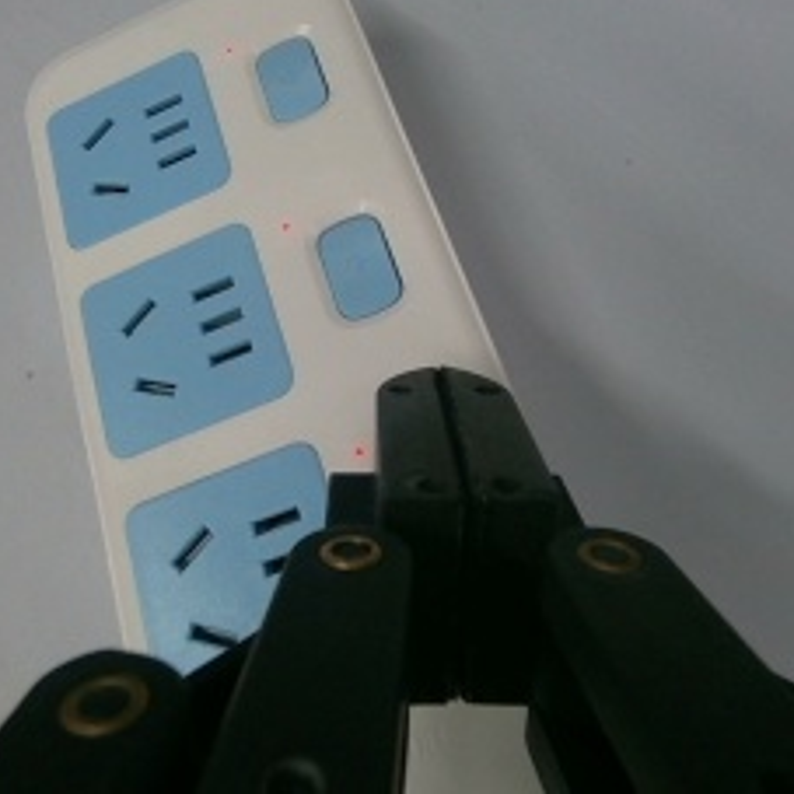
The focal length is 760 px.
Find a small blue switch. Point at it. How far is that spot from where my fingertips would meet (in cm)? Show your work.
Where the fingertips would meet: at (419, 418), depth ≈ 11.2 cm
Small blue switch: at (295, 89), depth ≈ 13.9 cm
Forward = object depth - fingertip depth = 13.9 - 11.2 = 2.7 cm
Right of the fingertips ≈ -2.0 cm
Down from the fingertips ≈ -5.9 cm
Total distance = √(forward² + right² + down²) = √(2.7² + (-2.0)² + (-5.9)²) = 6.8 cm
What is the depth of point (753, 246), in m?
0.14
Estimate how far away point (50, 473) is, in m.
0.16
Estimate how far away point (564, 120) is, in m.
0.16
